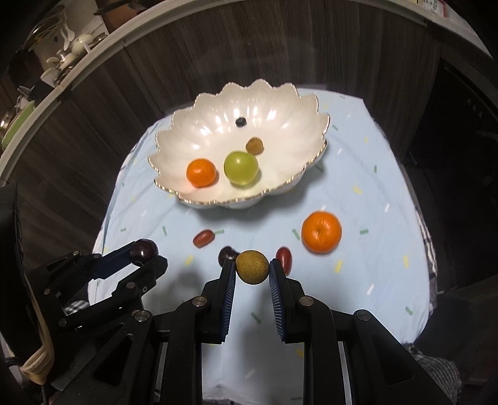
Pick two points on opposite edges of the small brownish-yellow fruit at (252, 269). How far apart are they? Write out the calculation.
Actual size ≈ 2.2 cm
Edge pixels: (252, 250), (252, 284)
Size in pixels = 284 − 250 = 34 px
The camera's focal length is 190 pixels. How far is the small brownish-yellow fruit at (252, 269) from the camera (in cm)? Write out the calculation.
Depth = focal length × actual size / size in pixels = 190 × 2.2 / 34 = 12.3 cm
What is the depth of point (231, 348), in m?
0.184
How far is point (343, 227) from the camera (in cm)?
22.6
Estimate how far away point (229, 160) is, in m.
0.252
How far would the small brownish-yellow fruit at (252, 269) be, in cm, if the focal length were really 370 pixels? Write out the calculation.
Depth = focal length × actual size / size in pixels = 370 × 2.2 / 34 = 23.9 cm
